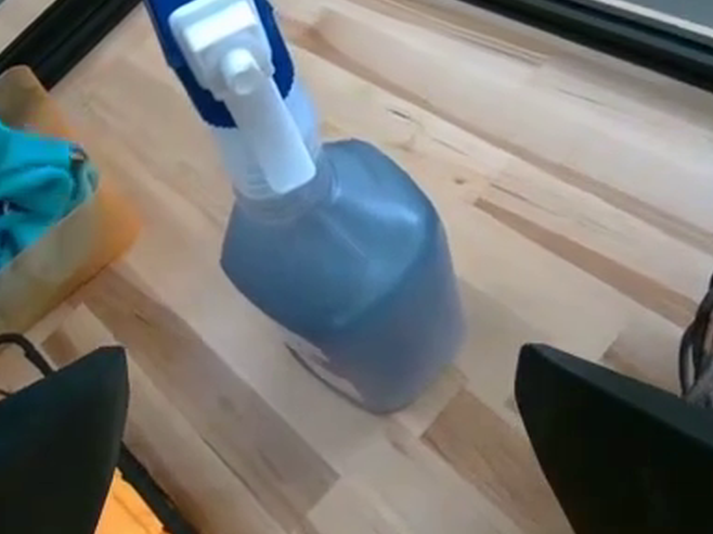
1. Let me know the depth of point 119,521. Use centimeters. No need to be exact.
about 26 centimeters
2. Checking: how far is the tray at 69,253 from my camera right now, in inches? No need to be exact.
about 16 inches
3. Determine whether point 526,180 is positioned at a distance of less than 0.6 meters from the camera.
yes
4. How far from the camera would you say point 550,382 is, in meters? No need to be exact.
about 0.10 meters
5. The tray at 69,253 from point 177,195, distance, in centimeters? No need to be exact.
about 9 centimeters
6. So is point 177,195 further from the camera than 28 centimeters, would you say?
yes
